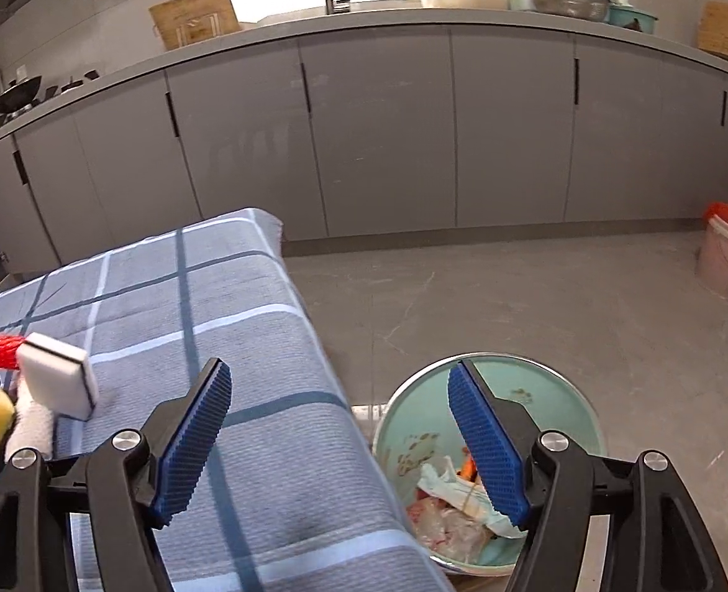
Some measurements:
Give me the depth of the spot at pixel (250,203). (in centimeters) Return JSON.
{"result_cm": 118.3}
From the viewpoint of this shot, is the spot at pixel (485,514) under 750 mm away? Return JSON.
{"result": true}
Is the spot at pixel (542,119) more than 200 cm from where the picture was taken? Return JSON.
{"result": false}
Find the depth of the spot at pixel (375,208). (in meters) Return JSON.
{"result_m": 1.202}
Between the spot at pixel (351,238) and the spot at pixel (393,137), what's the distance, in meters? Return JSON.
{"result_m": 0.370}
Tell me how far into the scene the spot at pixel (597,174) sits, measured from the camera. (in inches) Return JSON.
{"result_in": 43.3}
